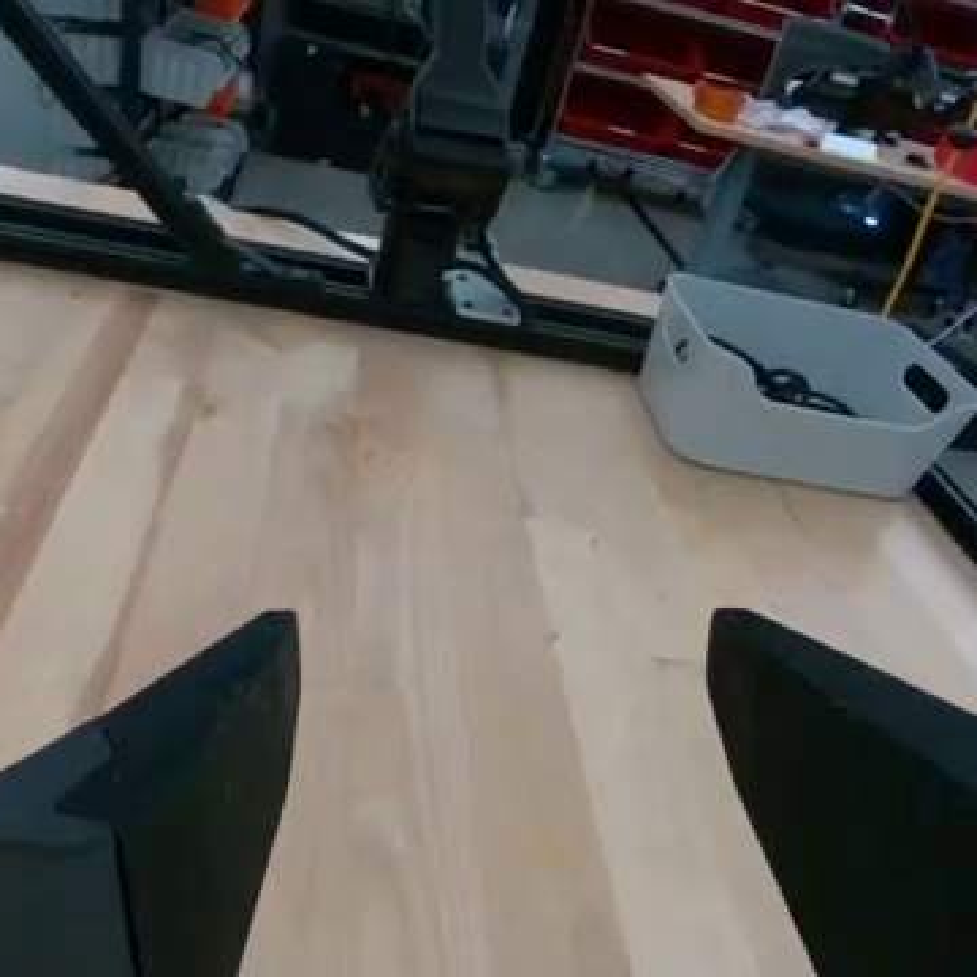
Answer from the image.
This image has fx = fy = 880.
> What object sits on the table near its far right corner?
A light grey plastic bin
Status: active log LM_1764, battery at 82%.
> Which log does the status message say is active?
LM_1764
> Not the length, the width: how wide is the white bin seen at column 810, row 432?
0.205 metres
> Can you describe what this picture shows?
A gripper's two dark fingers are open above a bare wooden table, with a pale bin holding a black cable, a black robot arm mount and a cluttered workshop beyond.
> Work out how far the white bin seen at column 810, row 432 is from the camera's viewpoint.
0.543 metres
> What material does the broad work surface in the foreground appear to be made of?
Light-coloured wood
